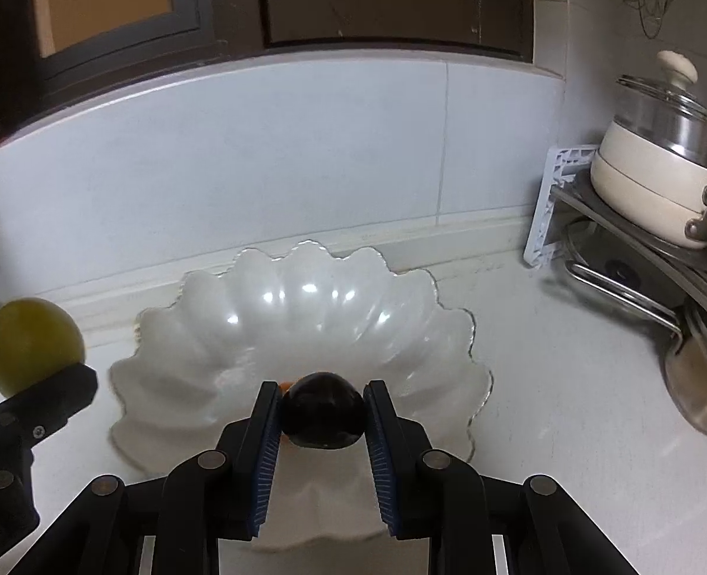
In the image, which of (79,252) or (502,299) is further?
(502,299)

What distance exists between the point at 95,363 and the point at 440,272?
419 millimetres

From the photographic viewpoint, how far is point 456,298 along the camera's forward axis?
40.1 centimetres

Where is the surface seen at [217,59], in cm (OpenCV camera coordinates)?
(-13.7, -24.3, 30.8)

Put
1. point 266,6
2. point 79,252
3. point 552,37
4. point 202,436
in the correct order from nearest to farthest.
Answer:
point 202,436 → point 266,6 → point 79,252 → point 552,37

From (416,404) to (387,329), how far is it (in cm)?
8.1

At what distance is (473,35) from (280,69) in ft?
0.855

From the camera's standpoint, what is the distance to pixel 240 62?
0.296 meters

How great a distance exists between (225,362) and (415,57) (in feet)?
1.168

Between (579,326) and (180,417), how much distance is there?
421mm

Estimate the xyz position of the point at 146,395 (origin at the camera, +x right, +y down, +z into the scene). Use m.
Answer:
(-0.163, 0.086, 0.245)

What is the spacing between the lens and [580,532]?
48 mm

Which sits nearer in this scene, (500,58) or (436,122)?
(436,122)

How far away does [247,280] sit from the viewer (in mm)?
345

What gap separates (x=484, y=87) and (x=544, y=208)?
152 mm

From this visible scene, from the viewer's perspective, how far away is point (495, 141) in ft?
1.265

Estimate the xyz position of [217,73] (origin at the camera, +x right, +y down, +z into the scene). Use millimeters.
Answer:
(-117, -191, 265)

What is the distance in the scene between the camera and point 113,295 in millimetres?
347

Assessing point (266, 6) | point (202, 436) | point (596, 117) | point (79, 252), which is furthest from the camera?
point (596, 117)

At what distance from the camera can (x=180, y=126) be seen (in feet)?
0.922

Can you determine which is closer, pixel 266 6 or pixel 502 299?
pixel 266 6

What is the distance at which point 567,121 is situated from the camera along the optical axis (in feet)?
1.279

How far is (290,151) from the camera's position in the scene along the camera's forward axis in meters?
0.331
